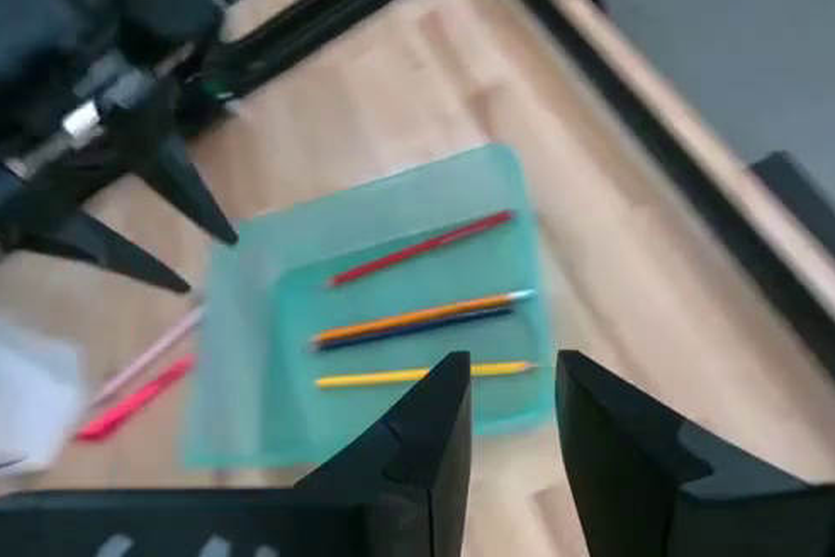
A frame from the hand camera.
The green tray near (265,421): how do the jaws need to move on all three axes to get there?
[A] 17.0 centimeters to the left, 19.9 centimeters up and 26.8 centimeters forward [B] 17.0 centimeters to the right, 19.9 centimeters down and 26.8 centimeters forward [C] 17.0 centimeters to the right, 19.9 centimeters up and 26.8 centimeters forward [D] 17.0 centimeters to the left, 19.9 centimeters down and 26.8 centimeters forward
[D]
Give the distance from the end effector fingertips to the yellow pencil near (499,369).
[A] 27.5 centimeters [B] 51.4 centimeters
[A]
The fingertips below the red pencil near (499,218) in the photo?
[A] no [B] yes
[B]
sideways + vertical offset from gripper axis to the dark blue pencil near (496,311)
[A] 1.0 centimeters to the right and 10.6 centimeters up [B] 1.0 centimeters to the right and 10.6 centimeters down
[B]
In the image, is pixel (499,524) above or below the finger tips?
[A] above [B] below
[B]
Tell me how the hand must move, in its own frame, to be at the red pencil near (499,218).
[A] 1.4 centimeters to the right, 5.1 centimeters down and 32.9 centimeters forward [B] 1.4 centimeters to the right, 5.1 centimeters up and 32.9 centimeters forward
[A]
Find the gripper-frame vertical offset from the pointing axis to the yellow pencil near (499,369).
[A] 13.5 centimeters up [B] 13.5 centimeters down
[B]
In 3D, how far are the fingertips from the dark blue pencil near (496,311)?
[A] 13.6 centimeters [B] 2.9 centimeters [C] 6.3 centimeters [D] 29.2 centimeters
[D]
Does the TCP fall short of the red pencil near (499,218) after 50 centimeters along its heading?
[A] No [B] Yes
[A]
